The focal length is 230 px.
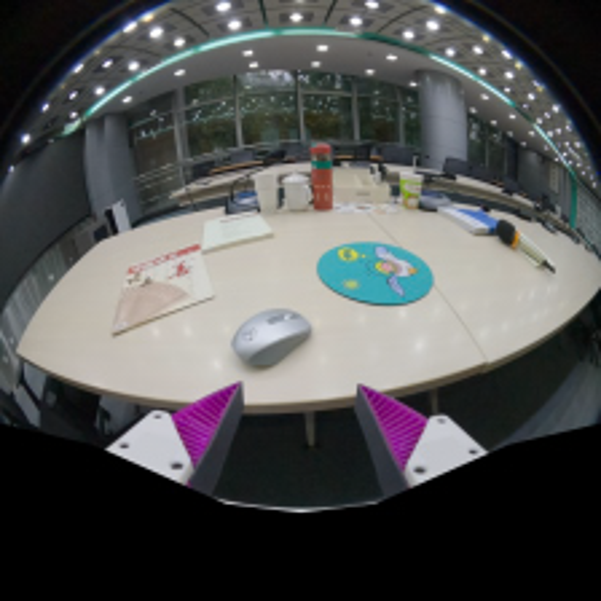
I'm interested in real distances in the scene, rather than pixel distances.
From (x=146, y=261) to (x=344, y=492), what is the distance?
1.031m

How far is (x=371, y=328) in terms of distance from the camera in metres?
0.301

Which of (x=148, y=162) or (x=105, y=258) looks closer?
(x=105, y=258)

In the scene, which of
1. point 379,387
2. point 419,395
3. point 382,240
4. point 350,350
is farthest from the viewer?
point 419,395

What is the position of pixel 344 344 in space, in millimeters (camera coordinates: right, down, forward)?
(54, 55, 283)

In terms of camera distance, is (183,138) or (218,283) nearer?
(218,283)

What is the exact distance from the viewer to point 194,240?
612 millimetres

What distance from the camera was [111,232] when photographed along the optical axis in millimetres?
2924

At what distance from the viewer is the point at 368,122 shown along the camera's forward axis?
4.275 metres

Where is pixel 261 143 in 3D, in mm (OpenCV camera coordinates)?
(-877, -3483, 4338)

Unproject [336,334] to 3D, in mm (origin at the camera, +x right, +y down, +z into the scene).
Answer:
(46, 44, 298)

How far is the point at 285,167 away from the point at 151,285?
2.028 meters

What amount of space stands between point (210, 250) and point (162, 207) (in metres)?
5.368

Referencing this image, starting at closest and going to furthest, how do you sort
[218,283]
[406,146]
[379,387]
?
[379,387] → [218,283] → [406,146]

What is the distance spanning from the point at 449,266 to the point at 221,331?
0.448 meters

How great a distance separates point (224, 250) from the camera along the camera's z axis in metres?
0.528

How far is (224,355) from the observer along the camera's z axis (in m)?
0.280

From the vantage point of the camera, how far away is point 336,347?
0.920 ft

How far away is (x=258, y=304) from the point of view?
35.8 cm

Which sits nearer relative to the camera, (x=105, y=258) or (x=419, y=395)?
(x=105, y=258)

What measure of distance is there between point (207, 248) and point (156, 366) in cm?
34.2

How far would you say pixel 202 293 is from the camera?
1.262 ft

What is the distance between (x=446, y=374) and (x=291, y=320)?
20.4 cm
